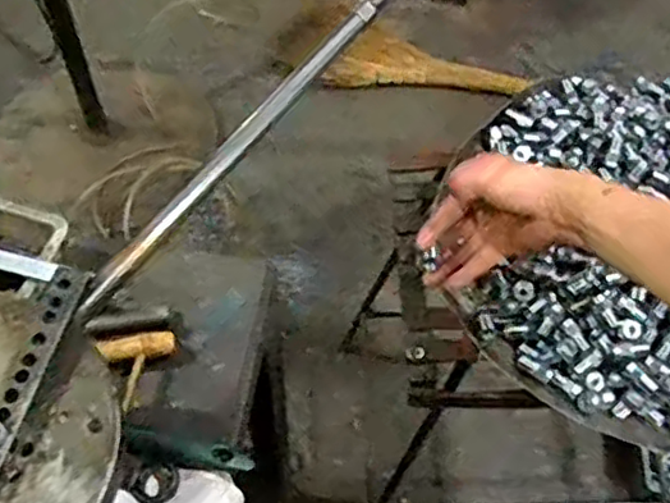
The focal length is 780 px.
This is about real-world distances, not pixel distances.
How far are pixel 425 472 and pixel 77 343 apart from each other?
93.4 centimetres

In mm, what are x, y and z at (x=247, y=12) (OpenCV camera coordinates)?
(-202, -555, 1809)

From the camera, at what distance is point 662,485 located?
1.197 meters

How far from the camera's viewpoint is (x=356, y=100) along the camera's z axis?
1.789m

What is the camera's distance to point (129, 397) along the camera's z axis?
57.1 cm

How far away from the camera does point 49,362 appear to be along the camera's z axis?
441 millimetres

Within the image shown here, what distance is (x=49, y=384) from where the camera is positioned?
0.442 m

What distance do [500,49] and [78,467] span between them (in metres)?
1.697

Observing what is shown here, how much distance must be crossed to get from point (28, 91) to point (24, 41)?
128mm

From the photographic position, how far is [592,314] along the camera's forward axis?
2.106 feet

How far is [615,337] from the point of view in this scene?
63.0cm

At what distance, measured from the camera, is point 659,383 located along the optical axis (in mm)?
624

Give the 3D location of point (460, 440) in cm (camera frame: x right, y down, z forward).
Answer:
(21.1, 31.6, 129.2)

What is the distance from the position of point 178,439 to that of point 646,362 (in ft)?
1.245

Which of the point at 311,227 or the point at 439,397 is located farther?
the point at 311,227

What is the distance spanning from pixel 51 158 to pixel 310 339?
26.00 inches

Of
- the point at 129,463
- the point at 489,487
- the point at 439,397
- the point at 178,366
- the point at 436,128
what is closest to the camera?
the point at 129,463

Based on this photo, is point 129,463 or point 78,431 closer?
point 78,431

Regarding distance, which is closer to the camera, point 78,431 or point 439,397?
point 78,431

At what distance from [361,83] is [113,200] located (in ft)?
2.009

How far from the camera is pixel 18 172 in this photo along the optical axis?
5.329ft

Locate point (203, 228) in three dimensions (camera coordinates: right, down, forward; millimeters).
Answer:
(-253, -45, 1520)

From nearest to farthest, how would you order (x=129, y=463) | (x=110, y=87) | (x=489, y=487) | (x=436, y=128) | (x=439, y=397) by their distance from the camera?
1. (x=129, y=463)
2. (x=439, y=397)
3. (x=489, y=487)
4. (x=110, y=87)
5. (x=436, y=128)
